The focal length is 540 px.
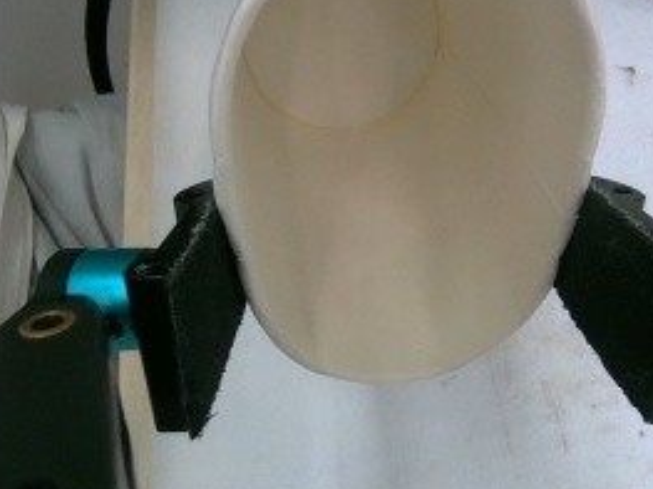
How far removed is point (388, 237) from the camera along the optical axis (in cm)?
12.7

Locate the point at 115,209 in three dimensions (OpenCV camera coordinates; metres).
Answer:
(-0.136, -0.023, 0.358)

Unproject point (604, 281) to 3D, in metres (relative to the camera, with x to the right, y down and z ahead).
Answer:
(0.047, 0.006, 0.087)

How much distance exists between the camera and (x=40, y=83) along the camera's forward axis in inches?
39.65

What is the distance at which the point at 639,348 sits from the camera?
0.260ft

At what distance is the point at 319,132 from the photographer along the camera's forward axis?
151 millimetres

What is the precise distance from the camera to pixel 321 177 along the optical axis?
0.453 ft

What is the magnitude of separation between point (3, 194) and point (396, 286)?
293mm

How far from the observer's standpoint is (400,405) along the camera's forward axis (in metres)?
0.220

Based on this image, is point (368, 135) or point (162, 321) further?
point (368, 135)

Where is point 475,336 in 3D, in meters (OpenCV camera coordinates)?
(0.030, 0.018, 0.106)

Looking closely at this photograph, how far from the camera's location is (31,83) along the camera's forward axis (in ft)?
3.305

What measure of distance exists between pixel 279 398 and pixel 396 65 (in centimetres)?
14.1

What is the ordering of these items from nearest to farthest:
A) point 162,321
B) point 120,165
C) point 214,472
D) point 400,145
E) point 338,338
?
point 162,321 → point 338,338 → point 400,145 → point 214,472 → point 120,165

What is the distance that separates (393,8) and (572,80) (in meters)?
0.057

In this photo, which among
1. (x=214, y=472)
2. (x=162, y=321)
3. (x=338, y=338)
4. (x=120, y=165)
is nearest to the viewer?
(x=162, y=321)

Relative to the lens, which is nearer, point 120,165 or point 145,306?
point 145,306

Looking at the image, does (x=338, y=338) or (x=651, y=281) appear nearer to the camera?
(x=651, y=281)

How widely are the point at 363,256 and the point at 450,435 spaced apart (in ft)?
0.416

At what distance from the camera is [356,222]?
0.129 meters

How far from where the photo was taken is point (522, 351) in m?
0.228

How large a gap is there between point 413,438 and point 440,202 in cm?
12.4

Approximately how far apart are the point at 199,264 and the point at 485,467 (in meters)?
0.175
